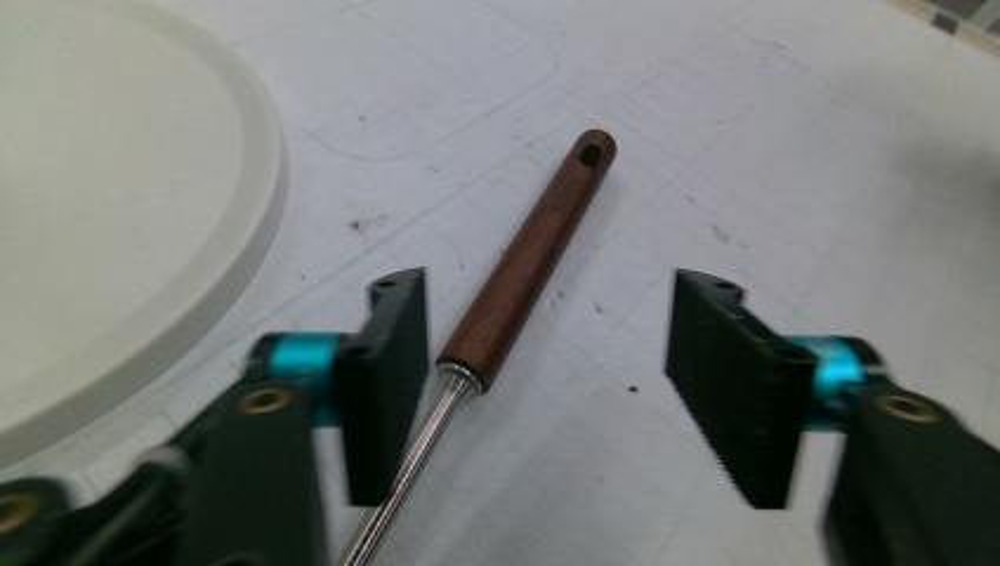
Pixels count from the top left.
How wide is the brown wooden handle from the gripper's point of view, in millimeters? Number only.
=> 16
What's the camera depth reading for the brown wooden handle, in millimeters? Number only.
=> 149
